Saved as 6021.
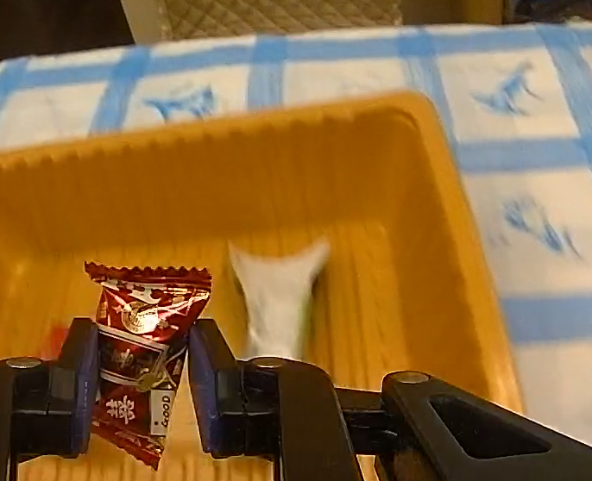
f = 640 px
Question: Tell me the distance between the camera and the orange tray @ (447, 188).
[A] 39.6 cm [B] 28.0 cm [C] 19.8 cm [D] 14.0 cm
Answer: B

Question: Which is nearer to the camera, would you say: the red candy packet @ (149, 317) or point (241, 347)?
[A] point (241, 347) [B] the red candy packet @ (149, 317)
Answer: B

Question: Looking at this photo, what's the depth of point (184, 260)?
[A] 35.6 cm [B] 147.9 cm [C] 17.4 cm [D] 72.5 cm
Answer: A

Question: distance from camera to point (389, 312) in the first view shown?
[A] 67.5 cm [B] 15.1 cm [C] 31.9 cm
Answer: C

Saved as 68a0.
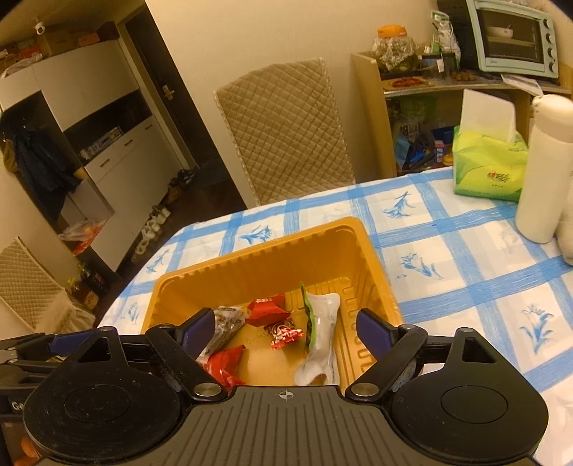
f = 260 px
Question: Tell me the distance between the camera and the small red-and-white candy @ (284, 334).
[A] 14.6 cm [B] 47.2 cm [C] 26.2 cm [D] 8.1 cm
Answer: C

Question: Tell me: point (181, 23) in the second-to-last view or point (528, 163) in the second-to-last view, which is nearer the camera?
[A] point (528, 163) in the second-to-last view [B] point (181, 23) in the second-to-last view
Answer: A

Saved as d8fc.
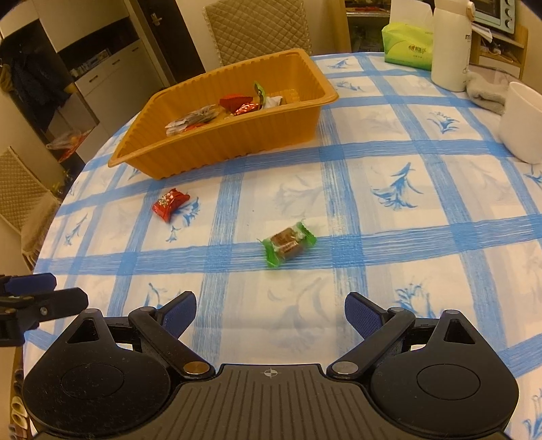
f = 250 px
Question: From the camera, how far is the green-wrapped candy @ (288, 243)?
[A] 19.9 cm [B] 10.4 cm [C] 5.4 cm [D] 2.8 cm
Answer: A

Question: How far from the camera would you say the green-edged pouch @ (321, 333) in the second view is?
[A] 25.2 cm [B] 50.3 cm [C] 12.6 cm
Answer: A

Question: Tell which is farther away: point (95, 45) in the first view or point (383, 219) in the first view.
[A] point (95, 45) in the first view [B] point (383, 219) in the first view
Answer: A

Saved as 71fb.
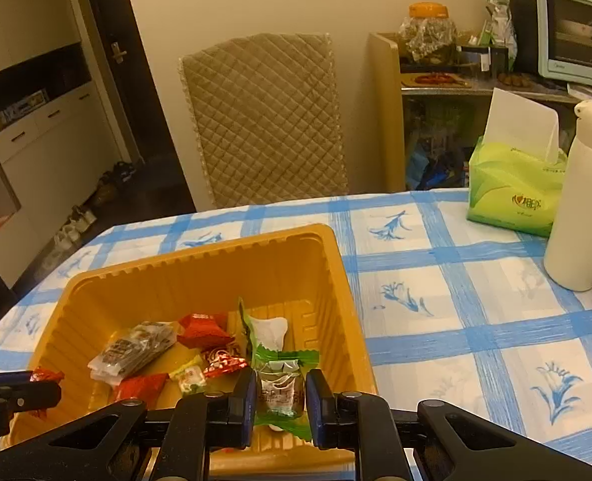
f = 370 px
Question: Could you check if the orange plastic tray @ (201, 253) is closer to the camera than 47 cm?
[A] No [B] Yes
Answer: B

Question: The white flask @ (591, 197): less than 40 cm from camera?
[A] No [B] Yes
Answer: B

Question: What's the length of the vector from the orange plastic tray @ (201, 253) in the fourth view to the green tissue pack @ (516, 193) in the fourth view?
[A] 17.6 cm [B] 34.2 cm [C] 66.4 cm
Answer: B

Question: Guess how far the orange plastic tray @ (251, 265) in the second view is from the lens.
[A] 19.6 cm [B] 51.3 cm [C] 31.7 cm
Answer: C

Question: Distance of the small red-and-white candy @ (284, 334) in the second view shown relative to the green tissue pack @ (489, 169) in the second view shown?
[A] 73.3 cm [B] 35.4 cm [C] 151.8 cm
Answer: B

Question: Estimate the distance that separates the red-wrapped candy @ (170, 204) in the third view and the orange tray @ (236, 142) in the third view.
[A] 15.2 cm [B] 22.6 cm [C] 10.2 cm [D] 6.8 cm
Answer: C

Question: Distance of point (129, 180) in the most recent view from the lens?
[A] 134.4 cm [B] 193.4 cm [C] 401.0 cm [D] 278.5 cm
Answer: D

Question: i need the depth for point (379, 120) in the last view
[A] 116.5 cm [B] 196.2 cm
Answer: A

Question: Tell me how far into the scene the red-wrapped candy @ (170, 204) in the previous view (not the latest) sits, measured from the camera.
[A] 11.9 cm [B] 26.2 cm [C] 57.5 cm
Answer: B

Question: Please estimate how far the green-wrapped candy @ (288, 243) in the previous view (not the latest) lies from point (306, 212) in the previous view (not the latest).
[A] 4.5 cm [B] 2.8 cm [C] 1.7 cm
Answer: A

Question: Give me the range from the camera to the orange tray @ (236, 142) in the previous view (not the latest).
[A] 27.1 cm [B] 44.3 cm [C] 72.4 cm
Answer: A

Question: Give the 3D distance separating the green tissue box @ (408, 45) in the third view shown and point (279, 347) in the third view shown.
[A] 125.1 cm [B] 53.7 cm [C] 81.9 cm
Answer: B

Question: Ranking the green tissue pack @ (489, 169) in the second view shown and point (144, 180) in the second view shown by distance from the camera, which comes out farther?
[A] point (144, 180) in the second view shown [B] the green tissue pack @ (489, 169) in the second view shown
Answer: A

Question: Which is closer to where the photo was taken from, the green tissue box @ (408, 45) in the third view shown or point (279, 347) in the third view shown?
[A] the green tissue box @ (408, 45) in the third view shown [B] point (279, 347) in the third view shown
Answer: B

